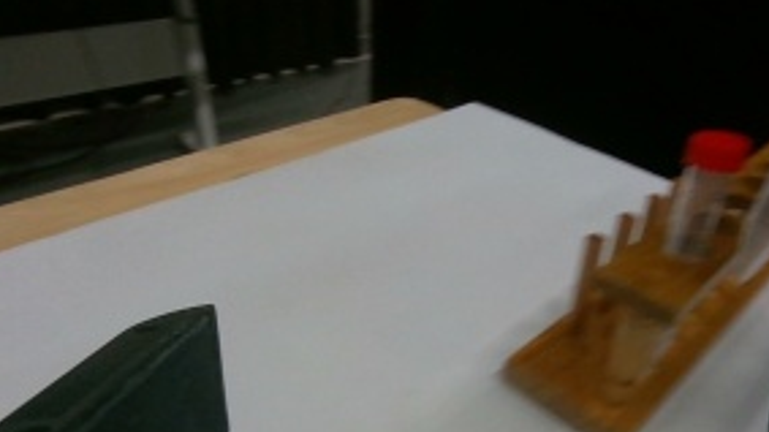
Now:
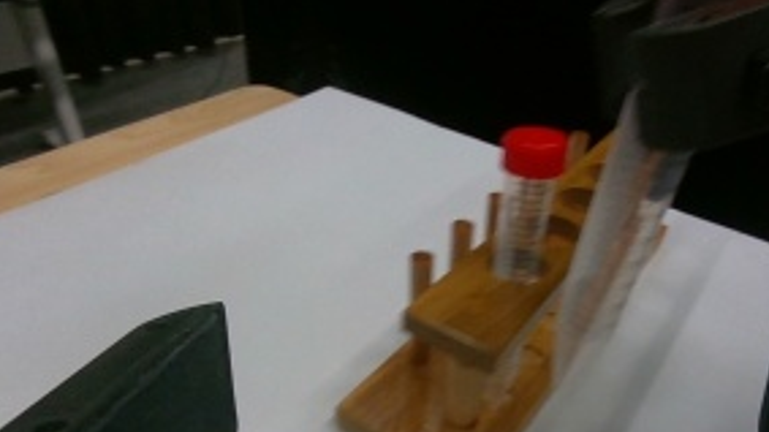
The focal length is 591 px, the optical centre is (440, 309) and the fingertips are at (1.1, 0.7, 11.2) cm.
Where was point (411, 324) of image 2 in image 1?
[597, 287]
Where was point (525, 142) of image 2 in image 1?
[710, 143]
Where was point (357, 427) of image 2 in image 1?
[521, 380]
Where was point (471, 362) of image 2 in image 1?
[653, 316]
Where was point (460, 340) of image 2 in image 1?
[646, 298]
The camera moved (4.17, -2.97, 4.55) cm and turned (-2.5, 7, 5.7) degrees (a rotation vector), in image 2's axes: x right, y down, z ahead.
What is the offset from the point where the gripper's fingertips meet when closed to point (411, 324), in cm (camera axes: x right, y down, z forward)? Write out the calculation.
In image 1: (597, 287)
Lens distortion: small
Corrected for the turn = (597, 287) rotated by (2.5, -7, -5.7) degrees = (518, 250)
Parallax in x = 518 - 411 = 107 px
Pixels from centre = 518 - 440 = 78 px
Depth = (focal length * move right - pixels from centre * move ahead) / parallax = (591 * 4.17 - 78 * 4.55) / 107 = (2464.47 - 354.9) / 107 = 2109.57 / 107 = 19.7 cm
Right of the camera = (x - centre x) * depth / focal length = (411 - 440) * 19.7 / 591 = -1.0 cm
Down from the camera = (y - centre y) * depth / focal length = (324 - 309) * 19.7 / 591 = 0.5 cm
Offset = (right, down, depth) - fingertips = (-1.0, 0.5, 19.7) - (1.1, 0.7, 11.2) = (-2.1, -0.2, 8.5) cm
Between the fingers? no
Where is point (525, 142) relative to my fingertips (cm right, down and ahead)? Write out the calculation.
In image 1: (710, 143)
Lens distortion: small
Corrected for the turn = (710, 143) rotated by (2.5, -7, -5.7) degrees = (612, 101)
Parallax in x = 612 - 525 = 87 px
Pixels from centre = 612 - 440 = 172 px
Depth = (focal length * move right - pixels from centre * move ahead) / parallax = (591 * 4.17 - 172 * 4.55) / 87 = (2464.47 - 782.6) / 87 = 1681.87 / 87 = 19.3 cm
Right of the camera = (x - centre x) * depth / focal length = (525 - 440) * 19.3 / 591 = 2.8 cm
Down from the camera = (y - centre y) * depth / focal length = (142 - 309) * 19.3 / 591 = -5.5 cm
Offset = (right, down, depth) - fingertips = (2.8, -5.5, 19.3) - (1.1, 0.7, 11.2) = (1.7, -6.2, 8.1) cm
Between the fingers? no
